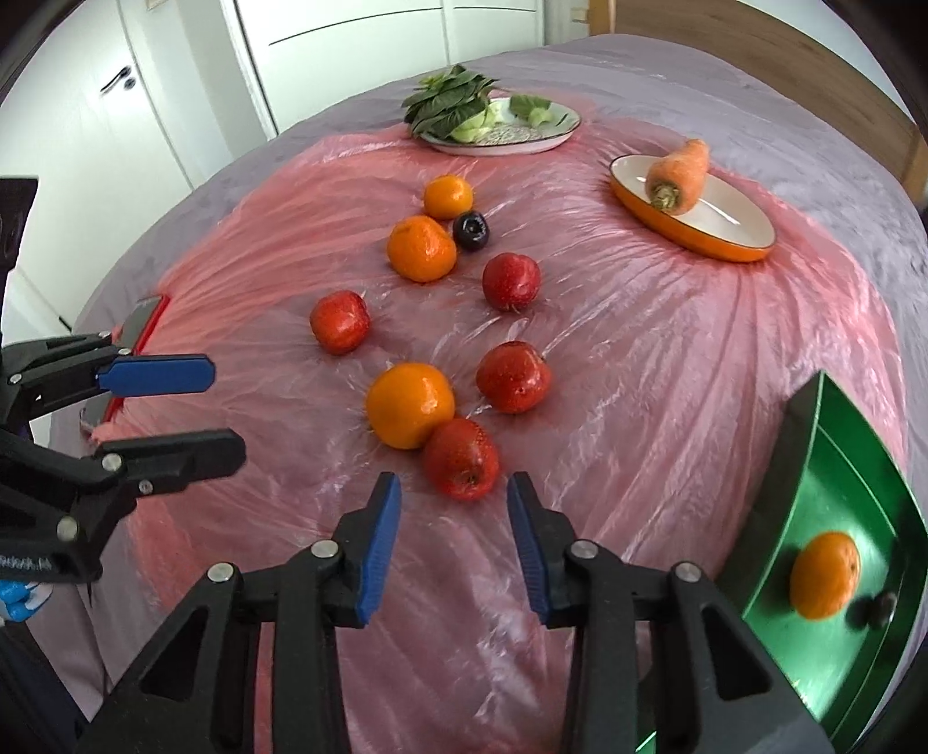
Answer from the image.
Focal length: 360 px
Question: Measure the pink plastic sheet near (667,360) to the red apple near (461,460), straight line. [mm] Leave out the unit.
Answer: 117

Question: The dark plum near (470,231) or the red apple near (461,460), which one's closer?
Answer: red apple

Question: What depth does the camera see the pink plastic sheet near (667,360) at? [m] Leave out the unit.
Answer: 0.159

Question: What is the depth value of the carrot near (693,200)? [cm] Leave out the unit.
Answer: 21.3

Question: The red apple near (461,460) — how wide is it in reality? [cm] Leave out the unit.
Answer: 3.1

